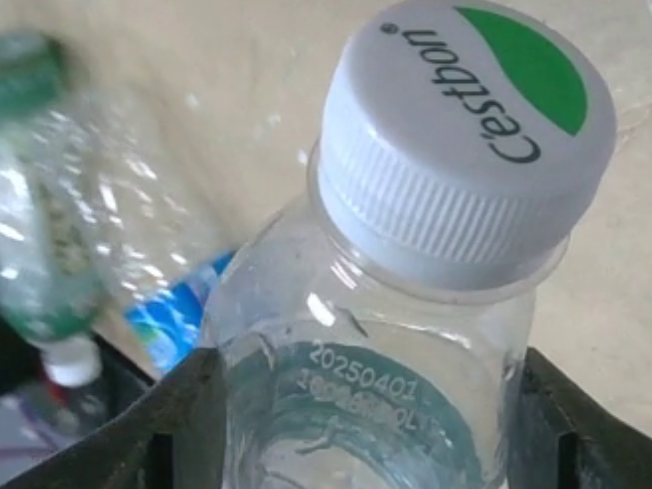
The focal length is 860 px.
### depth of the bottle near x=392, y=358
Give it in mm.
118 millimetres

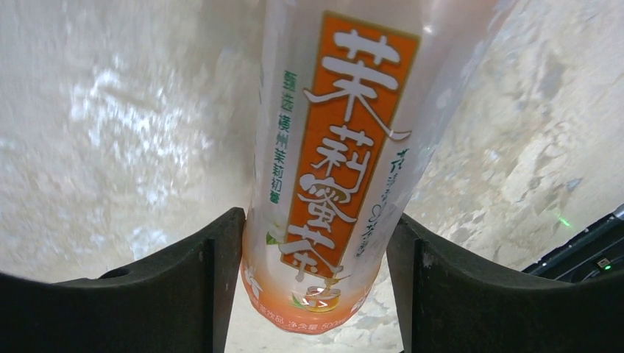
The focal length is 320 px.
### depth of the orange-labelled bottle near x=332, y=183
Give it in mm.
89 millimetres

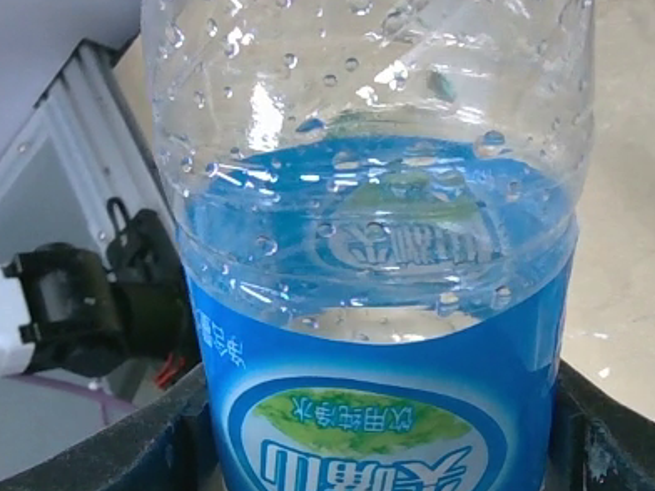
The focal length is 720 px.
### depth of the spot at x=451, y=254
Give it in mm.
76 millimetres

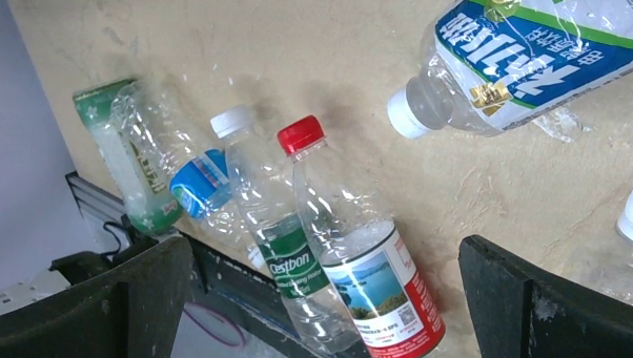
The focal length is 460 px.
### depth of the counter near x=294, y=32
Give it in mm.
337 millimetres

